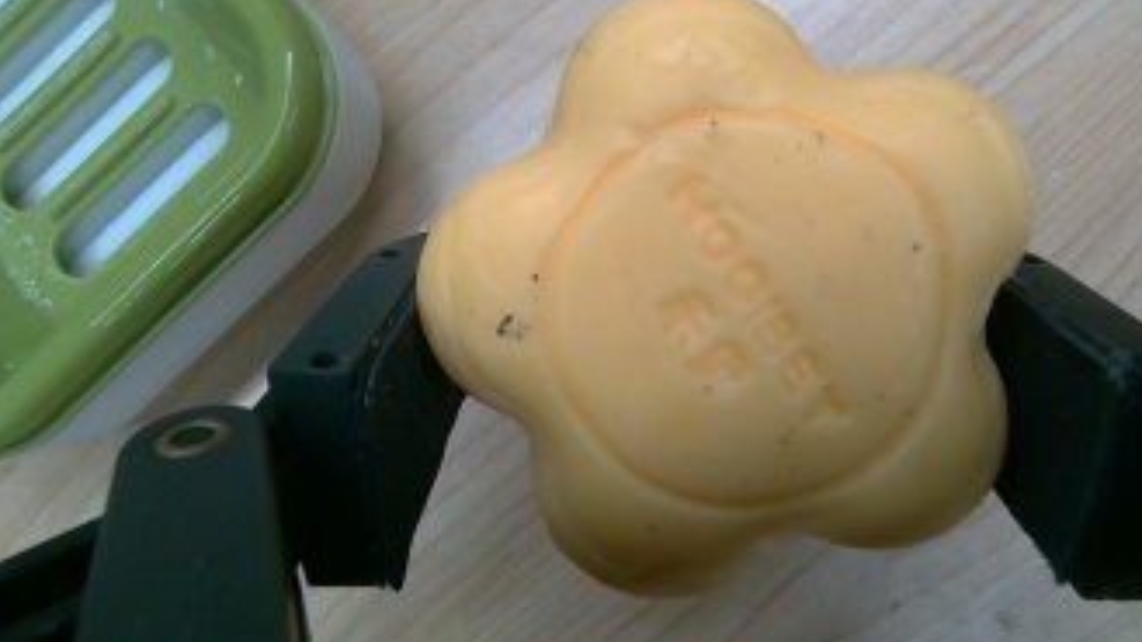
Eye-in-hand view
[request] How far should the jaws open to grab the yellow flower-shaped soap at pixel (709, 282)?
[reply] ~5.2cm
